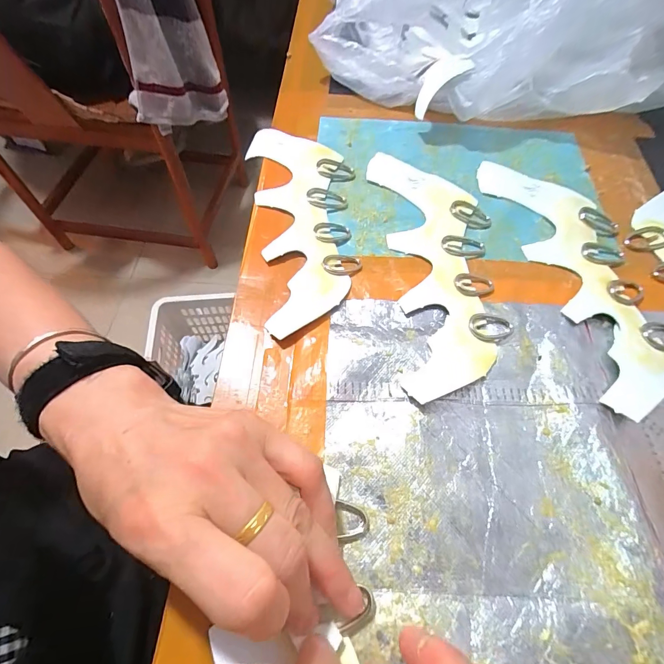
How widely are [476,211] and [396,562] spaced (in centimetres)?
25.7

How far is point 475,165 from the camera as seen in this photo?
329mm

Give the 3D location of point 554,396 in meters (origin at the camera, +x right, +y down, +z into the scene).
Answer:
(0.134, 0.039, 0.220)

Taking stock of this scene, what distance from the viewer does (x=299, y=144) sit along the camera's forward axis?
338 millimetres

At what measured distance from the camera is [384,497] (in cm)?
19.1

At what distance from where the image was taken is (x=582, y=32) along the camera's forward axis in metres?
0.326

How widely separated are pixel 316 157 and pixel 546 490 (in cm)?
30.3

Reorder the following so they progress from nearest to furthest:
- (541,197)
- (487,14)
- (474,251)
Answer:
1. (474,251)
2. (541,197)
3. (487,14)

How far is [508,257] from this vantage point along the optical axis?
0.281 meters

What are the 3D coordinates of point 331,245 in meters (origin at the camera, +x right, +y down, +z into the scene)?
(0.000, -0.065, 0.279)

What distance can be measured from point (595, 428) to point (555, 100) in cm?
29.7

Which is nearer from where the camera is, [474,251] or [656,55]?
[474,251]

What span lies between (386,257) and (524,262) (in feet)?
0.343

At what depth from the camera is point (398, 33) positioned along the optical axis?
16.02 inches

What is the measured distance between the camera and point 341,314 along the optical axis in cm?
24.9

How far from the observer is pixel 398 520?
185 mm

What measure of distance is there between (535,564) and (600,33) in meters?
0.429

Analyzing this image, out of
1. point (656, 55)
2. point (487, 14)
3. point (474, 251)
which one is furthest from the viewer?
point (487, 14)

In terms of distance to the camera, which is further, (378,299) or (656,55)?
(656,55)

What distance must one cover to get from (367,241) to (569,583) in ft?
0.774

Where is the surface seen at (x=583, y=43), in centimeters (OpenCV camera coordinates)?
(22.5, -25.7, 33.2)

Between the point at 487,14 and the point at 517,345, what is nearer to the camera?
the point at 517,345

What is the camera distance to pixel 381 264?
0.892 feet
